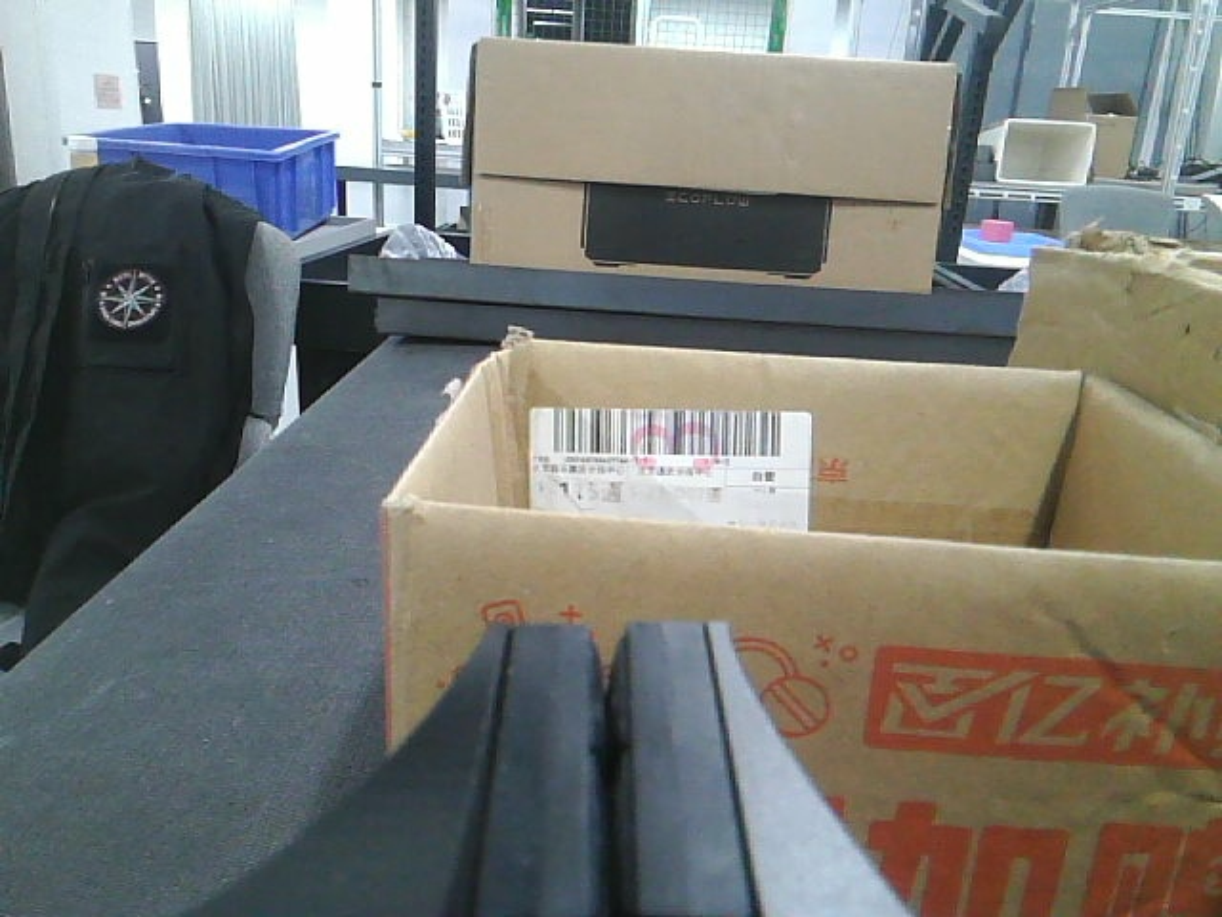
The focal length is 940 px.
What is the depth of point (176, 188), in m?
1.10
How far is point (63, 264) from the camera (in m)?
1.06
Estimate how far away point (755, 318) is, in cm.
94.7
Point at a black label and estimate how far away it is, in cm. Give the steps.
Location: (638, 224)
Endpoints: (584, 221), (828, 237)
Apparent span = sqrt((828 - 584)**2 + (237 - 221)**2) = 245 px
Physical span ~ 24.9 cm
Depth = focal length * physical span / apparent span = 940 * 24.9 / 245 = 95.5 cm
